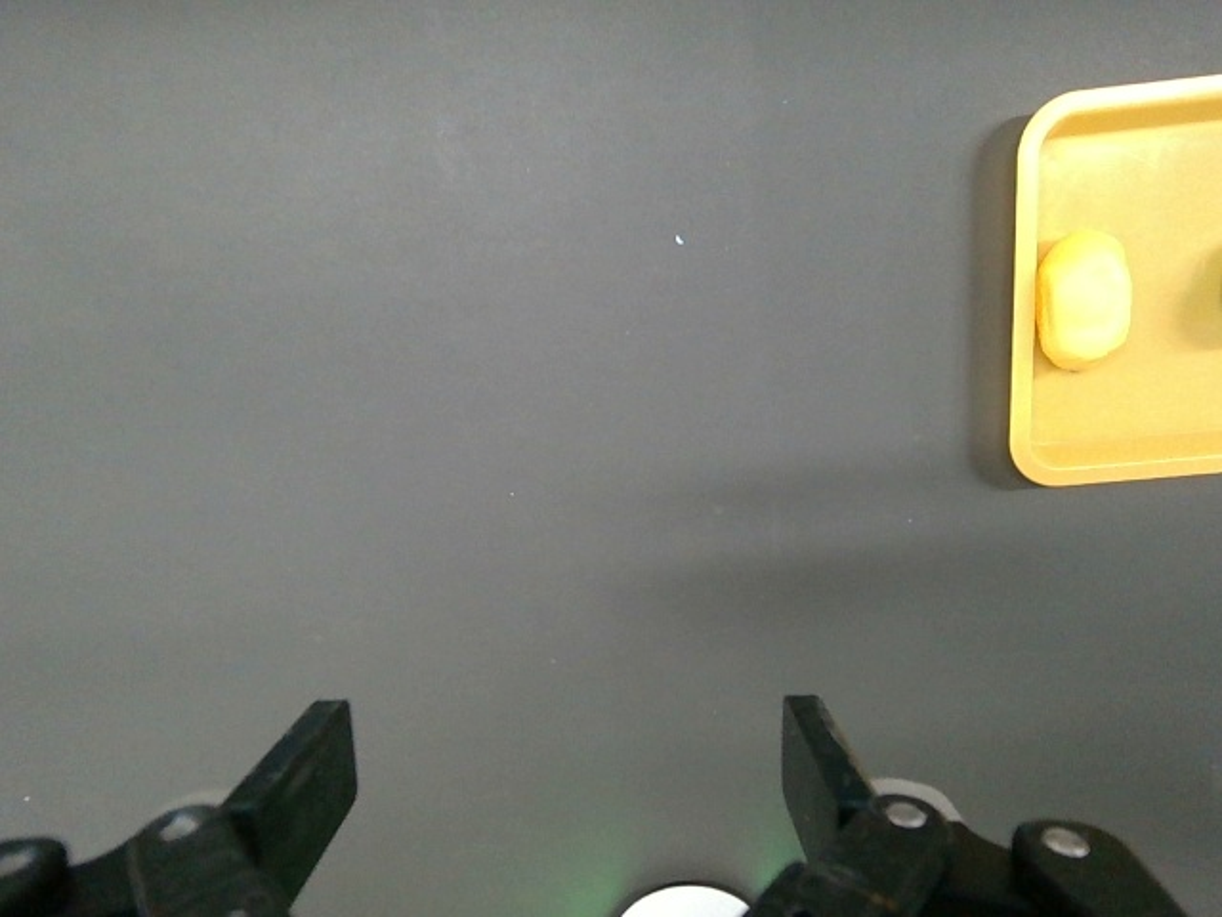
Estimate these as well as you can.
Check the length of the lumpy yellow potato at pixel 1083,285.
9.2 cm
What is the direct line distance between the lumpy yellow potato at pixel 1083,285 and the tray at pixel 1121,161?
10.1 cm
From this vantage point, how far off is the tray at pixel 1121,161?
49.9 cm
